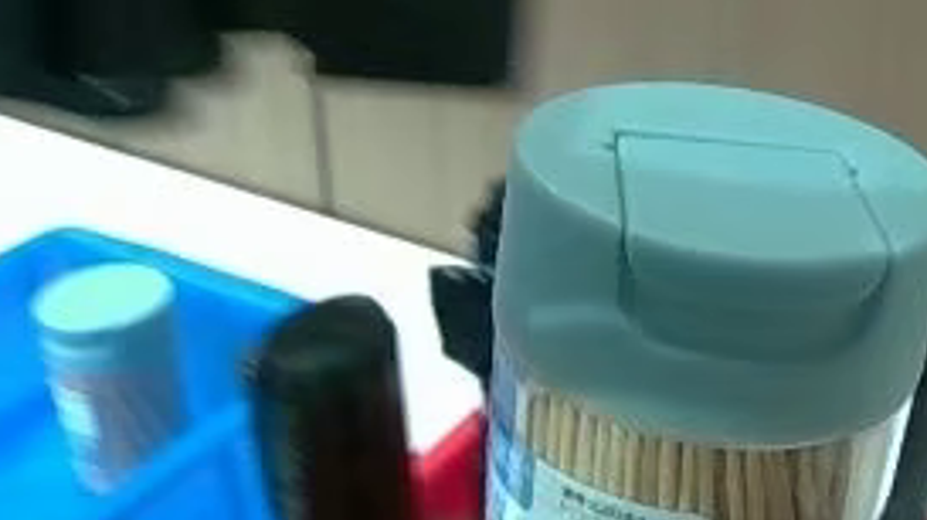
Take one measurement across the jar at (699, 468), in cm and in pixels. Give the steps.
Actual size: about 4.0 cm
Edges: (492, 443), (886, 492)
Size in the image = sqrt((886 - 492)^2 + (492 - 443)^2) = 397 px
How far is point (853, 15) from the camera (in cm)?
55.6
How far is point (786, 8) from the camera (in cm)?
57.1
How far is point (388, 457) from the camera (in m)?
0.343
